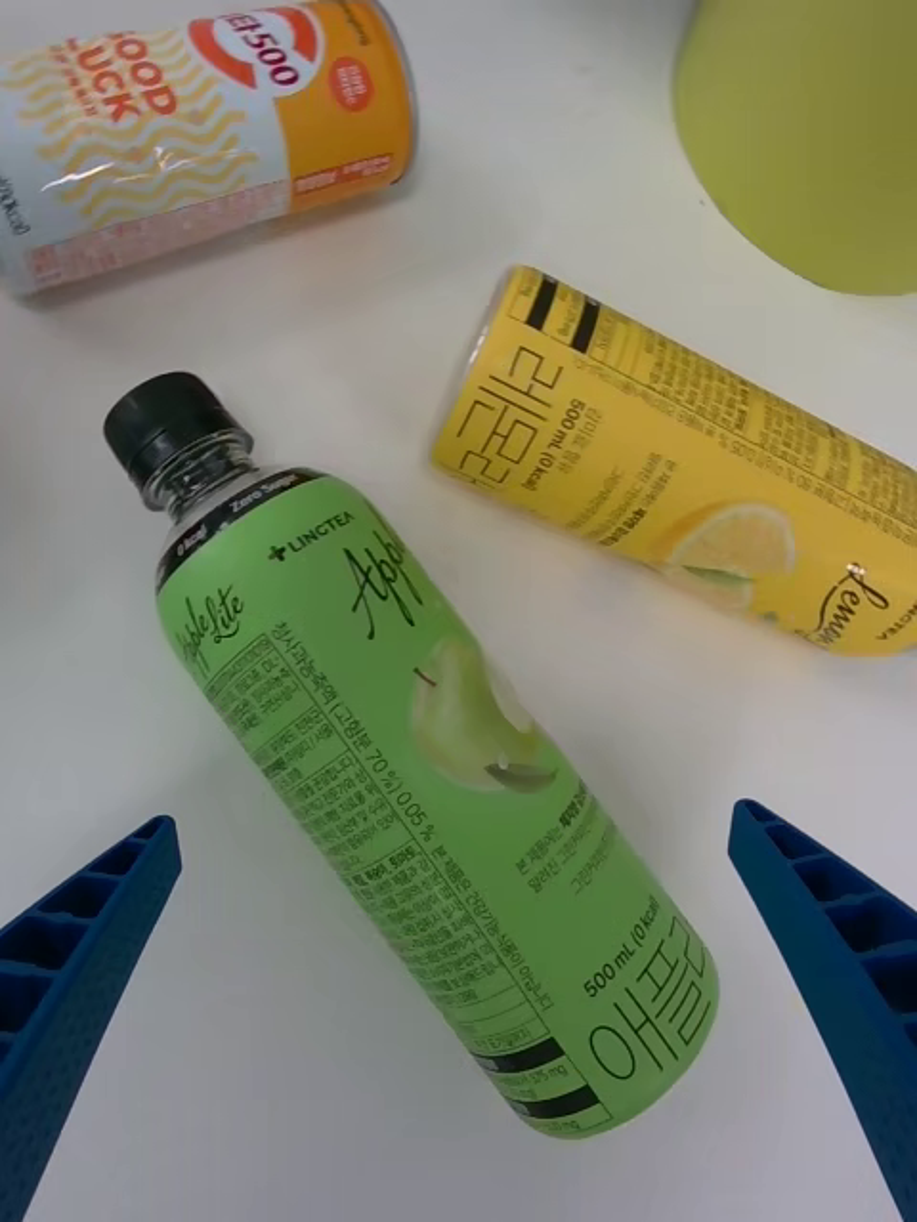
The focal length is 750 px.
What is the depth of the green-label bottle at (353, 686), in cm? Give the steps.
Actual size ≈ 20.5 cm
Endpoints: (132, 390), (660, 1096)
Apparent size = √((660 - 132)² + (1096 - 390)²) = 882 px
Distance from the camera = focal length × actual size / apparent size = 750 × 20.5 / 882 = 17.4 cm
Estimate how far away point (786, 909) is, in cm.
12.3
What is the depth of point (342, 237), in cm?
26.0
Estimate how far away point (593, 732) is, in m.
0.245
